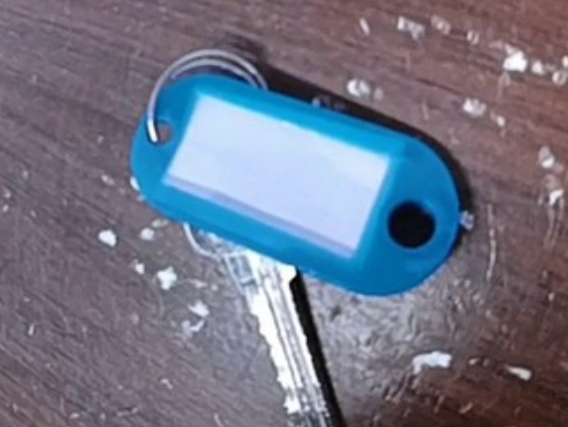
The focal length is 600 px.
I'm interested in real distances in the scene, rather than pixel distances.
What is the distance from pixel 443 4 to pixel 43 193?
8.5 cm

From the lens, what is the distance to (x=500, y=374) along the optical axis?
0.257 feet

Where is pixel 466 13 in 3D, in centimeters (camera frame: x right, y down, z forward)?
(2.4, -2.6, 7.3)

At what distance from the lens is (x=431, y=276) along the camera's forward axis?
0.077 meters

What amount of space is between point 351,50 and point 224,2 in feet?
0.075

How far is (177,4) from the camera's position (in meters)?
0.094

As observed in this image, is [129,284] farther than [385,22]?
Yes

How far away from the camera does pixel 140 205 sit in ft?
0.340

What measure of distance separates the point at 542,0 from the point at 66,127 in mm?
86

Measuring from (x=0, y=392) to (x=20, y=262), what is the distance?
0.039 metres

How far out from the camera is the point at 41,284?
0.393 feet

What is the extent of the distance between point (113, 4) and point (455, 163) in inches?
2.58

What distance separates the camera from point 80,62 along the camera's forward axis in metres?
0.106

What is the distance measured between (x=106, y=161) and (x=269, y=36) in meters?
0.039

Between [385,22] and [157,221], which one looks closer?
[385,22]

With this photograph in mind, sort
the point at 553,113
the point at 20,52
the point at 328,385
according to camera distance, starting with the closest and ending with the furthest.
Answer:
the point at 553,113 → the point at 328,385 → the point at 20,52

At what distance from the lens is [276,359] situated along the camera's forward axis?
0.094m

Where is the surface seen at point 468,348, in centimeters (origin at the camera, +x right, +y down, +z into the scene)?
(2.6, 1.9, 8.0)

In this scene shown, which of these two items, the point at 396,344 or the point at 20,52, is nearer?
the point at 396,344

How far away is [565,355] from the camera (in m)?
0.074

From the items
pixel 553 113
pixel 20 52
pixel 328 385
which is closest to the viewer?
pixel 553 113

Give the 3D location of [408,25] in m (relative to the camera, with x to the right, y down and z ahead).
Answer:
(0.017, -0.025, 0.077)

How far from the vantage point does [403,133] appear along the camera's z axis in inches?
3.16
